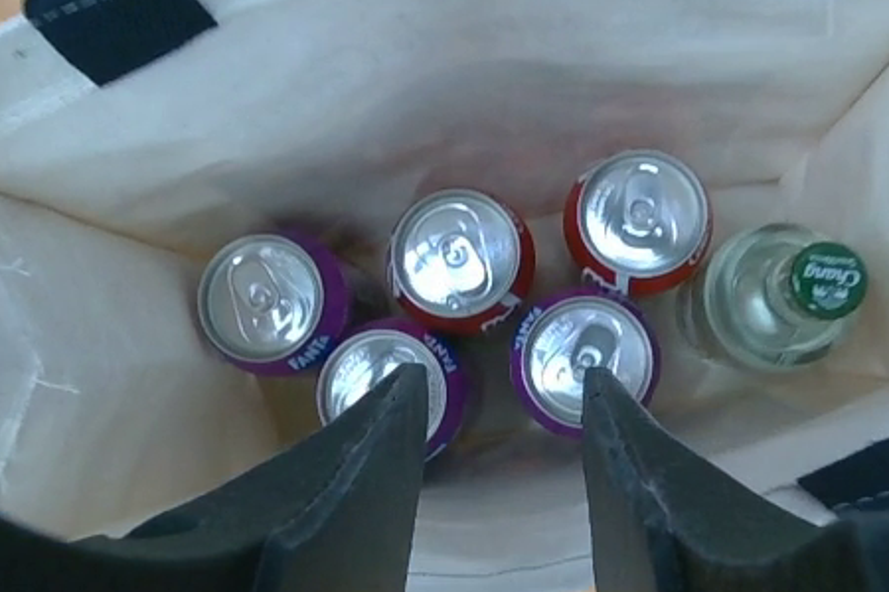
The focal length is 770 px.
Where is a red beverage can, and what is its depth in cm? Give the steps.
Pixel: (641, 210)
Edge pixels: (564, 222), (712, 222)
Apparent size = 712 - 564 = 148 px
Physical size: about 6.2 cm
Distance = focal length * physical size / apparent size = 770 * 6.2 / 148 = 32.3 cm
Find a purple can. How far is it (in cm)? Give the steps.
Pixel: (577, 330)
Edge pixels: (516, 390), (646, 327)
Apparent size = sqrt((646 - 516)^2 + (390 - 327)^2) = 144 px
Physical size: about 6.0 cm
Distance = focal length * physical size / apparent size = 770 * 6.0 / 144 = 32.1 cm
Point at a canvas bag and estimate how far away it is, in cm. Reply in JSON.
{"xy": [504, 22], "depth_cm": 26.0}
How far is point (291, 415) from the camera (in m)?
0.42
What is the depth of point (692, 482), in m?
0.09
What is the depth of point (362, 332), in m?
0.32
